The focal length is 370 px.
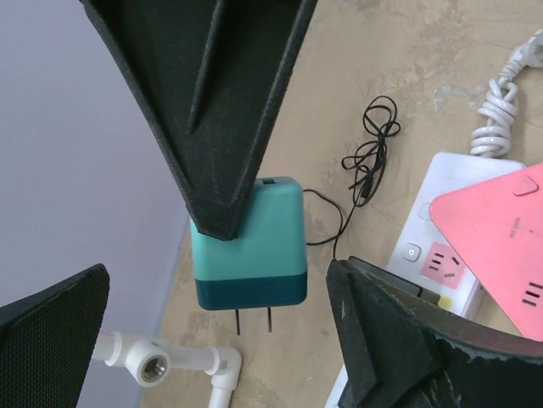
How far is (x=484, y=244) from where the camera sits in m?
0.288

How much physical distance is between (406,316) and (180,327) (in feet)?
1.849

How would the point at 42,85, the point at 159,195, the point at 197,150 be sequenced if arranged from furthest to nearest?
the point at 159,195 > the point at 42,85 > the point at 197,150

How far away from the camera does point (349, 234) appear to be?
0.439 metres

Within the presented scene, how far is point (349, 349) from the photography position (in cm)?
12.7

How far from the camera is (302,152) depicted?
53.3 centimetres

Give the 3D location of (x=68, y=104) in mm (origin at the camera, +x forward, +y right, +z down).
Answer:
(549, -320, -156)

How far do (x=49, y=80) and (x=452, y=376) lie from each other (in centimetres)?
63.0

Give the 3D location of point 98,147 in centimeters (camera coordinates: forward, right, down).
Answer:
(58.5, -28.8, -9.4)

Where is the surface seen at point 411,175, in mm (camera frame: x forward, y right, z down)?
(411, 151, -31)

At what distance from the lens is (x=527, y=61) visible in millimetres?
355

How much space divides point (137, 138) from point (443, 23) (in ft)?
1.606

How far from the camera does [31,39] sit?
0.510 meters

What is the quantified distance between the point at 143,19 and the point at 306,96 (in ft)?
1.573

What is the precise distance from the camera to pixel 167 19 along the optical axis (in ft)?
0.340

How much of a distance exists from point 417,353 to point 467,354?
0.017 m

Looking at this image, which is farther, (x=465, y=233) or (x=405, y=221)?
(x=405, y=221)

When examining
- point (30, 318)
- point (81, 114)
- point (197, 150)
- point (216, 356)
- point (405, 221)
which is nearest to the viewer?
point (30, 318)

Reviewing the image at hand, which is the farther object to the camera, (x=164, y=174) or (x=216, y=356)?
(x=164, y=174)

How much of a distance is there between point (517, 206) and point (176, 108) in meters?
0.274

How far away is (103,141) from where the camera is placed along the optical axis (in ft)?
1.935

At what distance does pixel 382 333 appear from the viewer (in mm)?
103

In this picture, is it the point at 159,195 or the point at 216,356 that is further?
the point at 159,195
